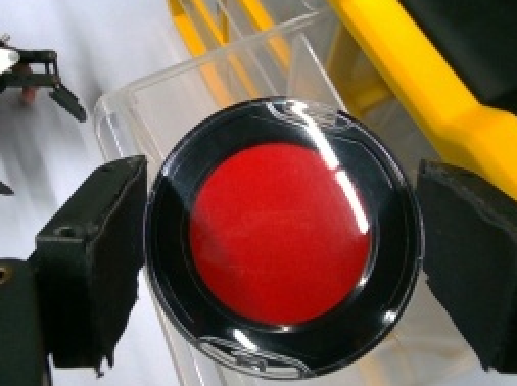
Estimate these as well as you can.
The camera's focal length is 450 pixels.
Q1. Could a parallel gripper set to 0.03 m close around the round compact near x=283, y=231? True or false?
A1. False.

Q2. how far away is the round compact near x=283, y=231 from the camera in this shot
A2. 8.1 cm.

